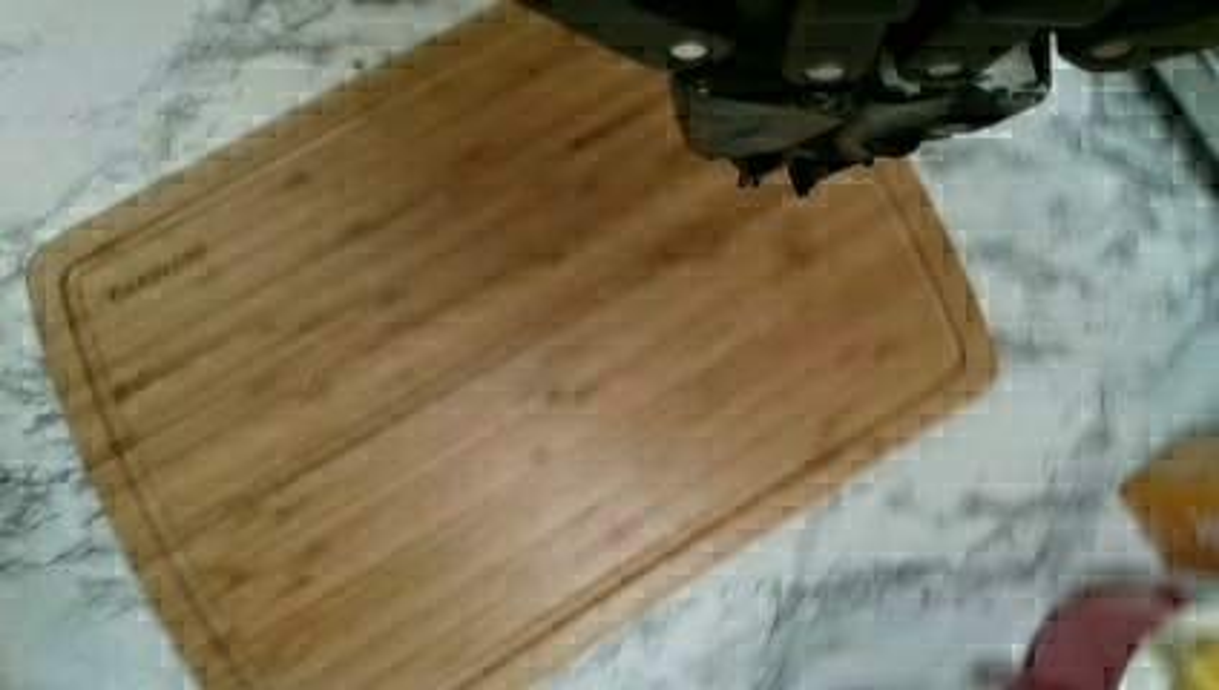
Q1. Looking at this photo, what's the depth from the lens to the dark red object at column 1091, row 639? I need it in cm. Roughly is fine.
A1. 41 cm.

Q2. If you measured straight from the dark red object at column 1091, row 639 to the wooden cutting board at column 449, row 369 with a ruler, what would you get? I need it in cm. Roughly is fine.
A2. 33 cm.

